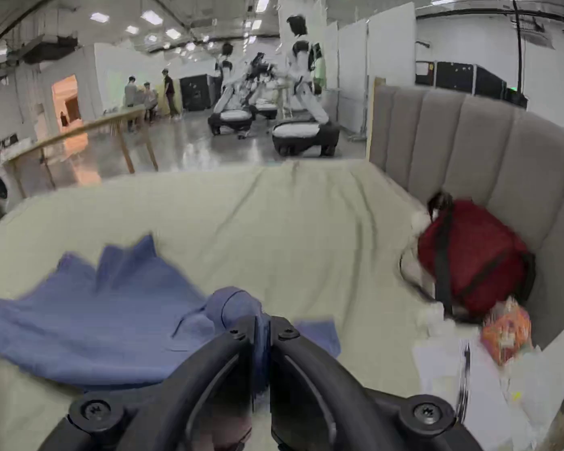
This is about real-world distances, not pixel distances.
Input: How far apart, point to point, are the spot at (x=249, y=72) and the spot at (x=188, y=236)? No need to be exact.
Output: around 3743 mm
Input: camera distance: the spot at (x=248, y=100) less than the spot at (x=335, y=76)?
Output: no
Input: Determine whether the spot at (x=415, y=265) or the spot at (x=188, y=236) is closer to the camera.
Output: the spot at (x=415, y=265)
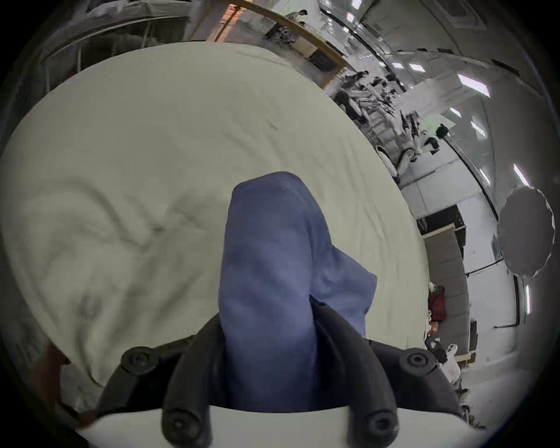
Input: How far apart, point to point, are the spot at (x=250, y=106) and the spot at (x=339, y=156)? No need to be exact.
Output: around 261 mm
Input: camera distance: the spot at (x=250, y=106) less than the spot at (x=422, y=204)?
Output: yes
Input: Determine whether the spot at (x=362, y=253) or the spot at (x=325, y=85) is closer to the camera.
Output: the spot at (x=362, y=253)
